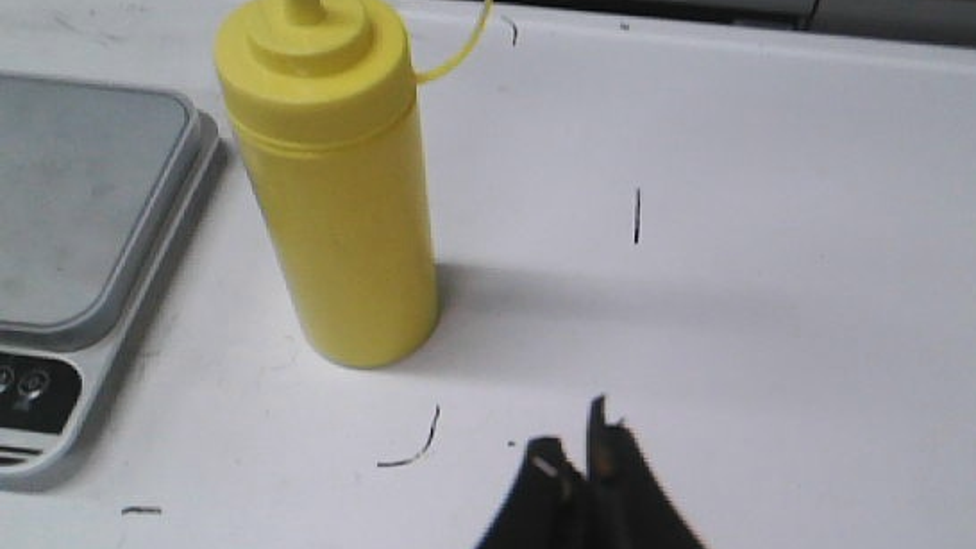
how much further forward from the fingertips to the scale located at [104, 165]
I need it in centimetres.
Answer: Around 30 centimetres
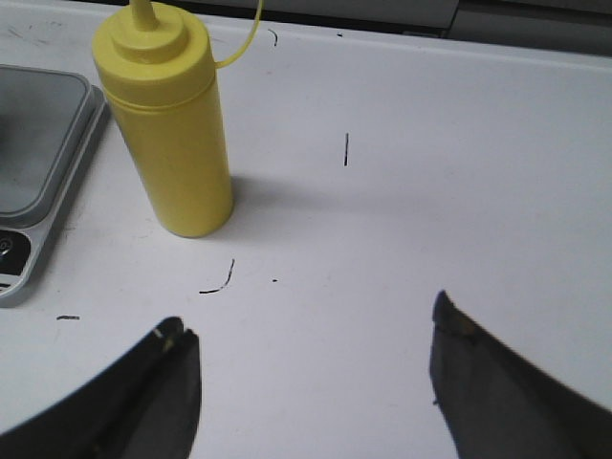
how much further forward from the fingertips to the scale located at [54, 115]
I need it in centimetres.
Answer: Around 29 centimetres
